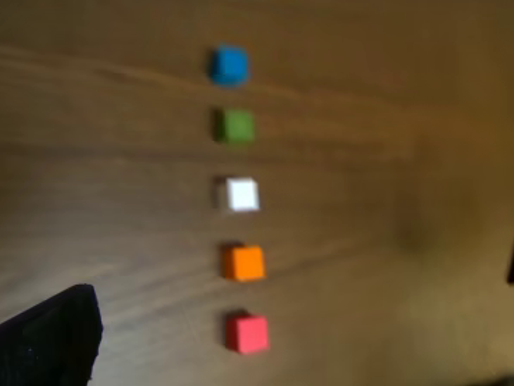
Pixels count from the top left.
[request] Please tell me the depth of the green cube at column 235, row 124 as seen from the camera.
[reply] 417mm
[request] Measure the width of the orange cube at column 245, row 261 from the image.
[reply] 34mm
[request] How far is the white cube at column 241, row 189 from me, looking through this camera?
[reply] 408mm
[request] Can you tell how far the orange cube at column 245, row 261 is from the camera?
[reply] 397mm
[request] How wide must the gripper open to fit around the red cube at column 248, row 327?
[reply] 33mm
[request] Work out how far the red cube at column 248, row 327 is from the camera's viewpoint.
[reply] 383mm
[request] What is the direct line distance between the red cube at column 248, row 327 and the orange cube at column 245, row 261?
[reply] 54mm
